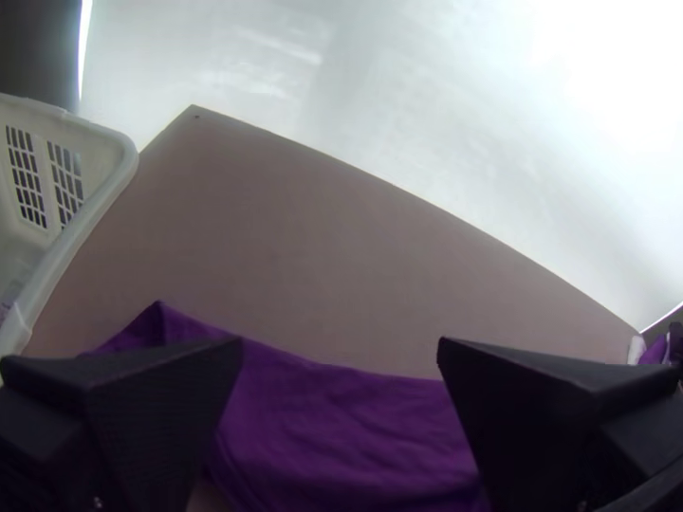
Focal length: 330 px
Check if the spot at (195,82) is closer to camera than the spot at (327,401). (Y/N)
N
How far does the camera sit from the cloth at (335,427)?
Roughly 0.209 metres.
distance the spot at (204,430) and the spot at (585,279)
Around 0.922 metres, point to point.
